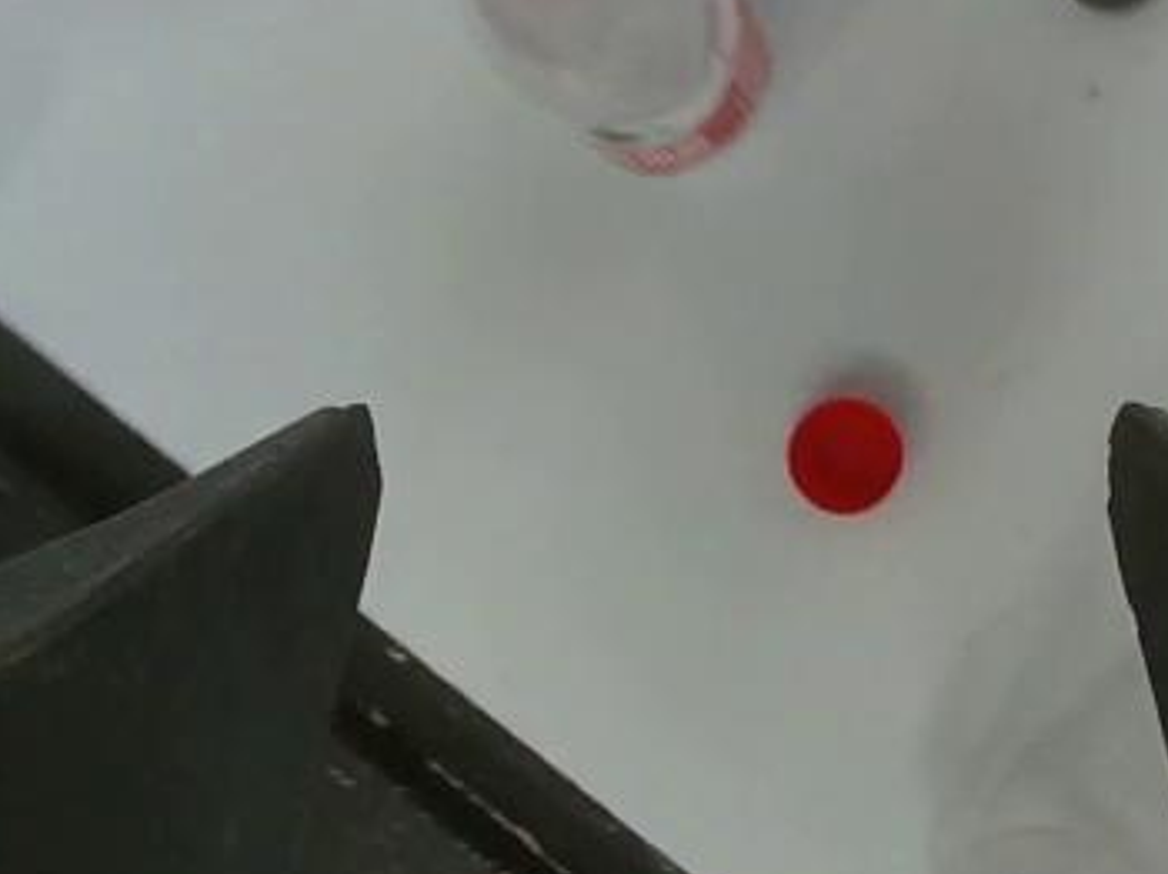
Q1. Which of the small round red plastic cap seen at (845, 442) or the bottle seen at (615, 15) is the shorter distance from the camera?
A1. bottle

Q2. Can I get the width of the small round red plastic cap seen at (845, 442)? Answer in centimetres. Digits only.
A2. 3.2

